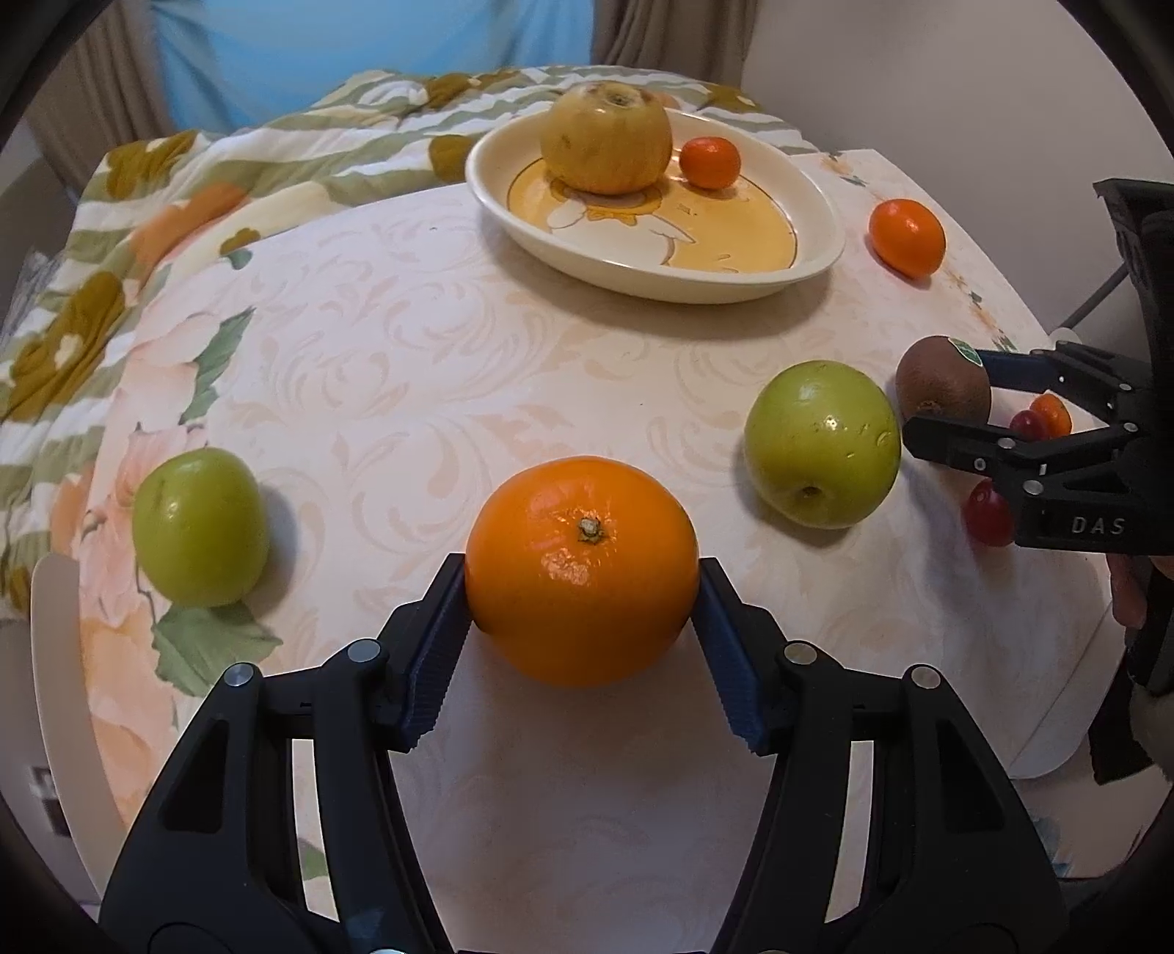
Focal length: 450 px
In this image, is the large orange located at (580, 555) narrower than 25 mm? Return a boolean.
false
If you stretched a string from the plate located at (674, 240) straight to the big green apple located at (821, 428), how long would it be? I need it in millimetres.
139 mm
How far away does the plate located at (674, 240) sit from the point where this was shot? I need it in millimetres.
208 mm
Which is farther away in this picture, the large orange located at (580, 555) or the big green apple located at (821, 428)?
the big green apple
